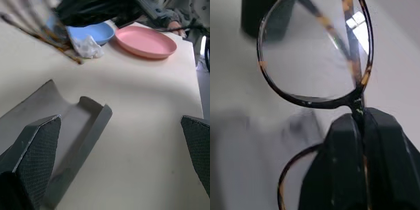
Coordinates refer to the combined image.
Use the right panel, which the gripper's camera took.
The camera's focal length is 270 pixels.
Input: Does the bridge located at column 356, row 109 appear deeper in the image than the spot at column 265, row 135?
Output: Nope
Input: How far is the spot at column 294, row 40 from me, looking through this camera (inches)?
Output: About 4.9 inches
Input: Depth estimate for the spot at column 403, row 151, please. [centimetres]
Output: About 6.7 centimetres
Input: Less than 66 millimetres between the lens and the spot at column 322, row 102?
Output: Nope
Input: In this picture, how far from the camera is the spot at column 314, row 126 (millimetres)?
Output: About 289 millimetres
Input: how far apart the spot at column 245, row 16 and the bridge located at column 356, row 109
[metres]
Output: About 0.276 metres
